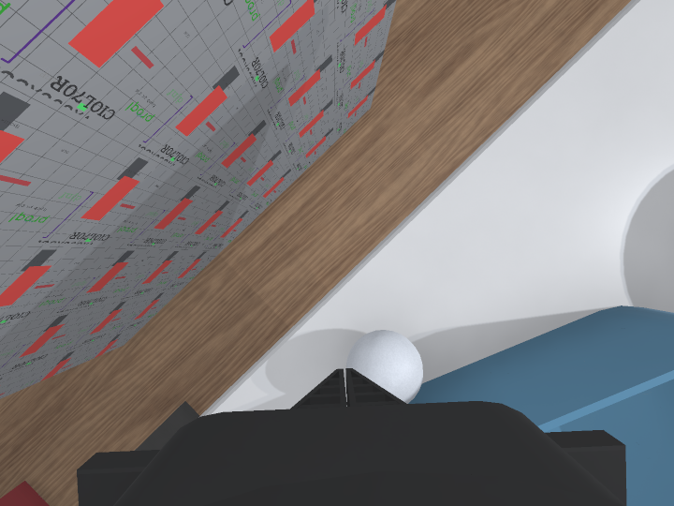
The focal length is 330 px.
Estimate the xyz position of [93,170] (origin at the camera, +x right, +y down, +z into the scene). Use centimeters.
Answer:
(-29.5, -10.0, 39.6)

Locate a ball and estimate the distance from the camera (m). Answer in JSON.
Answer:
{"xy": [388, 363], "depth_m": 0.165}

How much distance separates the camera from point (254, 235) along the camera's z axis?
1121 millimetres

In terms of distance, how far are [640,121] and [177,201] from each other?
64.0 centimetres

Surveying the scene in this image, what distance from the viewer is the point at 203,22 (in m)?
0.351

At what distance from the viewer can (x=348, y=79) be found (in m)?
0.776

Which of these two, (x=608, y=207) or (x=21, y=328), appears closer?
(x=608, y=207)

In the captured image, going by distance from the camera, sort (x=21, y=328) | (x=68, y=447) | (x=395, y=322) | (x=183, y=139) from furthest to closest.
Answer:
(x=68, y=447) → (x=21, y=328) → (x=183, y=139) → (x=395, y=322)

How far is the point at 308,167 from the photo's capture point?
111.7 centimetres

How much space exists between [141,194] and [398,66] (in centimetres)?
97.0

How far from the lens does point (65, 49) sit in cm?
27.0

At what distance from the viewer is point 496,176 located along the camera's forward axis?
0.677 ft

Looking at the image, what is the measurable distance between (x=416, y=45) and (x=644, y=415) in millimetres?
1232

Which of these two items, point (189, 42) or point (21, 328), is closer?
point (189, 42)

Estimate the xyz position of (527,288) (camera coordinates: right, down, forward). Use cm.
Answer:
(12.0, 2.2, 20.6)

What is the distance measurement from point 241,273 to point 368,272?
0.981 meters

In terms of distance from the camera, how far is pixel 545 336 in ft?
0.662

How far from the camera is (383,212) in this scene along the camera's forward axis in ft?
3.685
